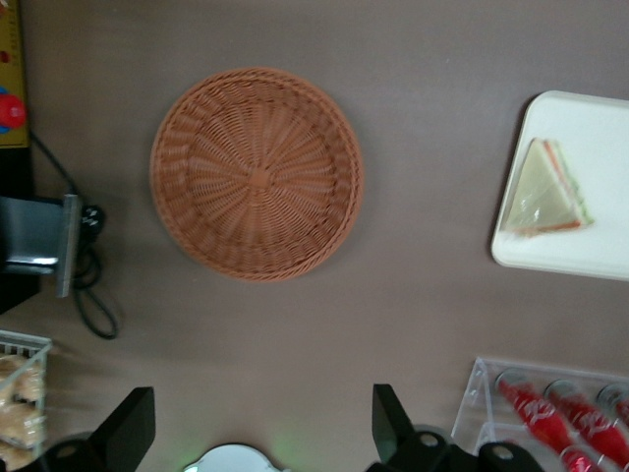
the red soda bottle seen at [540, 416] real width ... 0.052 m
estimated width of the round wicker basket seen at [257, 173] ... 0.289 m
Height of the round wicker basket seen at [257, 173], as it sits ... 0.057 m
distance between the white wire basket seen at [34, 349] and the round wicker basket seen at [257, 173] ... 0.480 m
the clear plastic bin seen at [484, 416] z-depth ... 0.705 m
